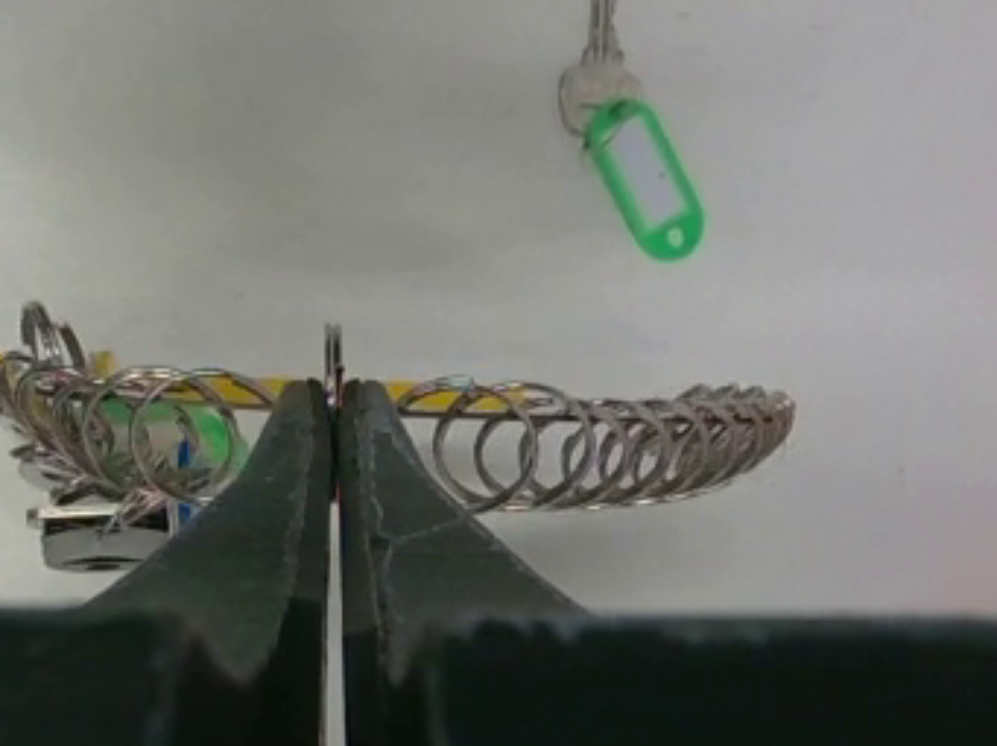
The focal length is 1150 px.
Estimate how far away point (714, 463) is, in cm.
17.9
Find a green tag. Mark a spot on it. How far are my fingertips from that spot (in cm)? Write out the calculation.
Where the fingertips would meet: at (339, 402), depth ≈ 14.9 cm
Green tag: at (630, 144), depth ≈ 31.9 cm
Ahead = object depth - fingertip depth = 31.9 - 14.9 = 17.0 cm
Right of the fingertips ≈ 7.9 cm
Down from the fingertips ≈ -5.3 cm
Total distance = √(ahead² + right² + down²) = √(17.0² + 7.9² + (-5.3)²) = 19.5 cm
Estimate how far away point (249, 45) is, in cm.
29.9
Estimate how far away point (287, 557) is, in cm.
8.7
